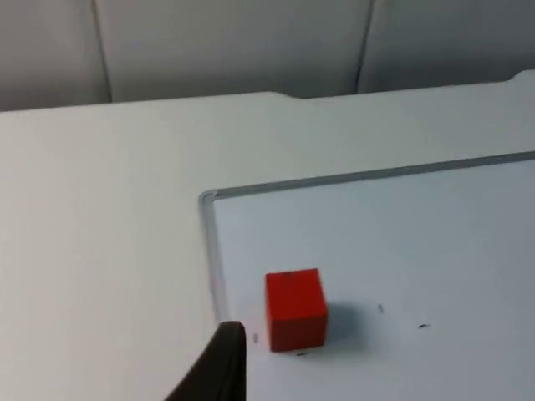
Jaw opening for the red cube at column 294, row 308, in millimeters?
Approximately 52 mm.

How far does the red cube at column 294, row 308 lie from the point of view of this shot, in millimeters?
Its depth is about 431 mm.

